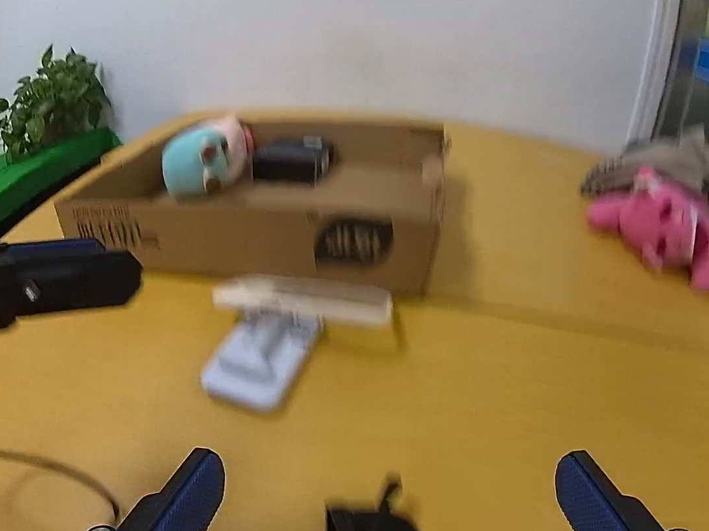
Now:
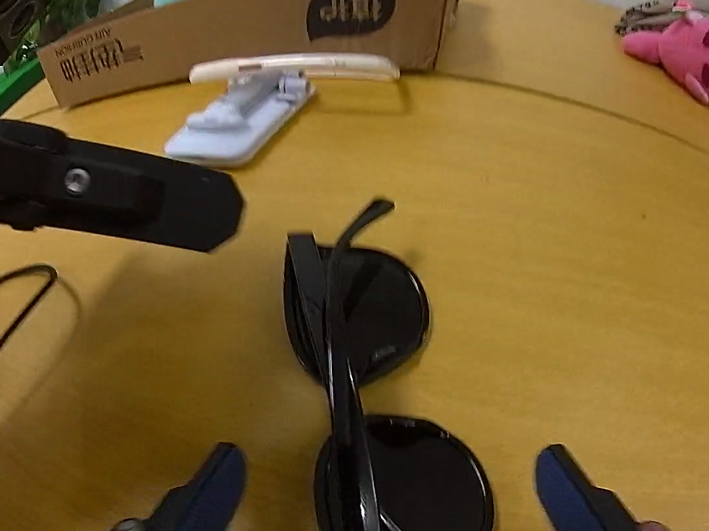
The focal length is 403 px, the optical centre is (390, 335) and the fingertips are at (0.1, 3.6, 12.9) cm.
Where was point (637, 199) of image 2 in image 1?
[596, 416]
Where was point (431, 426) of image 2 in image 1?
out of view
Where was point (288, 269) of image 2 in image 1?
[328, 528]
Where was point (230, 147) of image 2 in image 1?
[258, 393]
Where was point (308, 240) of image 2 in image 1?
[342, 511]
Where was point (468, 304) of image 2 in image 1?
out of view
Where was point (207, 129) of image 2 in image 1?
[237, 371]
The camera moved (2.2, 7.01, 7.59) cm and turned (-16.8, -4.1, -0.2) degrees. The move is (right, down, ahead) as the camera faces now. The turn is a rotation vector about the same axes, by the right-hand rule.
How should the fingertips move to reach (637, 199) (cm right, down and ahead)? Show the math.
In image 1: (596, 416)
Lens distortion: too large to triangulate
Depth by eye ≈ 20.4 cm
Right of the camera ≈ 15.2 cm
Down from the camera ≈ -8.4 cm
From the fingertips = (right, down, depth) - fingertips = (15.2, -8.4, 20.4) - (0.1, 3.6, 12.9) = (15.1, -12.0, 7.5) cm
Between the fingers? no
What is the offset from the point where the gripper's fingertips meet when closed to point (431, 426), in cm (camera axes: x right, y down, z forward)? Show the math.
In image 1: out of view, so can't triangulate
Depth by eye ≈ 13.3 cm
Right of the camera = (x - centre x) × depth / focal length = (431 - 390) × 13.3 / 403 = 1.4 cm
Down from the camera = (y - centre y) × depth / focal length = (426 - 335) × 13.3 / 403 = 3.0 cm
From the fingertips = (right, down, depth) - fingertips = (1.4, 3.0, 13.3) - (0.1, 3.6, 12.9) = (1.3, -0.6, 0.4) cm
Between the fingers? maybe
